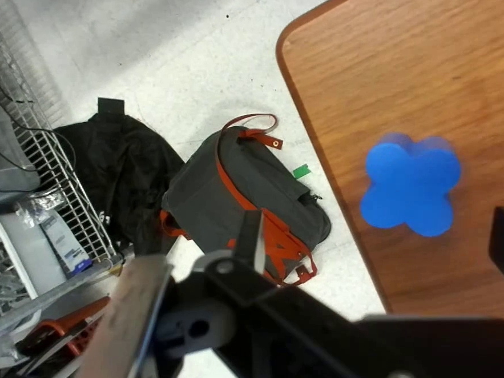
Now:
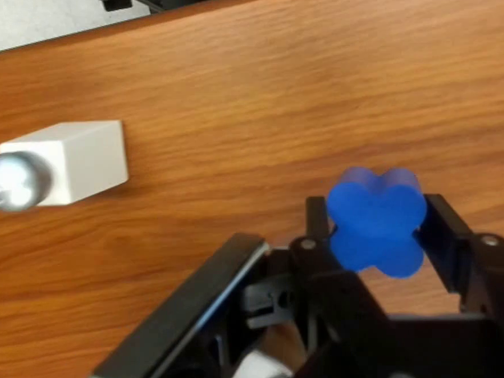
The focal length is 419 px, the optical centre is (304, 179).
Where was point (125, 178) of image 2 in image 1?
out of view
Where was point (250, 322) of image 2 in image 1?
on the gripper
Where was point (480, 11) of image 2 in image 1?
out of view
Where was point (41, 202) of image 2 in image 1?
out of view
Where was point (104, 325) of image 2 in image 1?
out of view
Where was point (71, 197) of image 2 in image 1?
out of view
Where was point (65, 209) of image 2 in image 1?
out of view
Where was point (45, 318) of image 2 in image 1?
out of view
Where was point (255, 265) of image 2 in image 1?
on the gripper
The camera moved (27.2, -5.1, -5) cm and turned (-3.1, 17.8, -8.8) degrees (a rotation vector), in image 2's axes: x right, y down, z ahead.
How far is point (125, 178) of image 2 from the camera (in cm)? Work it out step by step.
In image 1: out of view, so can't triangulate
Depth by eye ~ 24.9 cm
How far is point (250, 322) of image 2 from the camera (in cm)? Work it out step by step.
In image 1: it moves with the camera, so can't triangulate
Depth by eye ~ 11.6 cm
